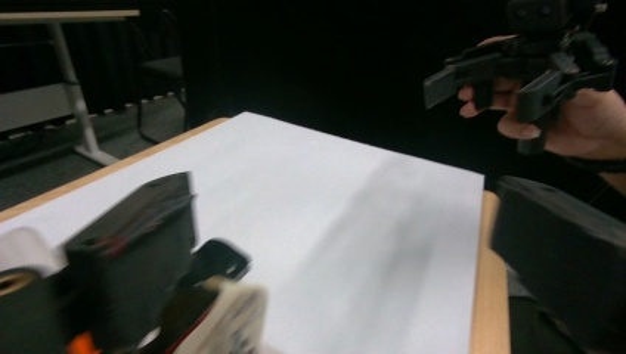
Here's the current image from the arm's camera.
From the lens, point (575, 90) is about 224 mm away.
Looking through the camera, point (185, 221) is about 80 mm away.
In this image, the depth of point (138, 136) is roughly 1938 mm.
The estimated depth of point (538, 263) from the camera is 75 mm.
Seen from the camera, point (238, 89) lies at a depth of 1517 mm.
